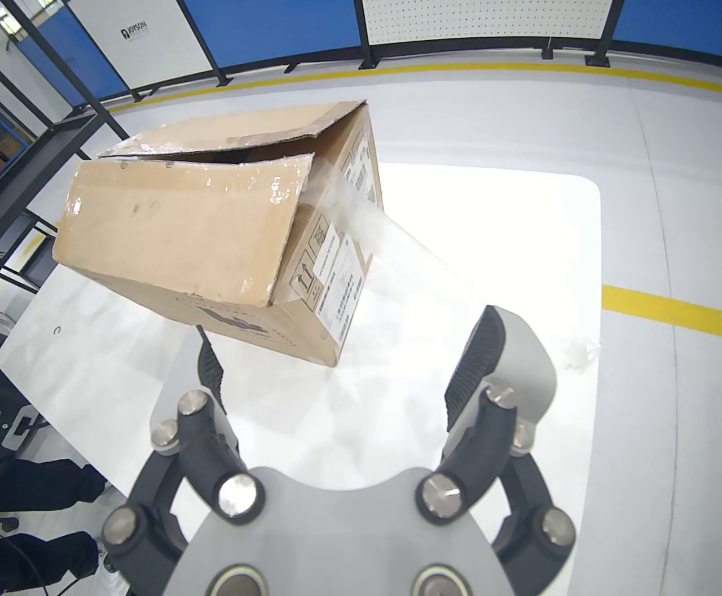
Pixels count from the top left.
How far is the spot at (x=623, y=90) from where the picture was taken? Around 135.2 centimeters.
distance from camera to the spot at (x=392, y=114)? Around 163.6 centimeters.
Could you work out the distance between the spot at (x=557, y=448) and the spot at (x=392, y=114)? Around 190.2 centimeters.
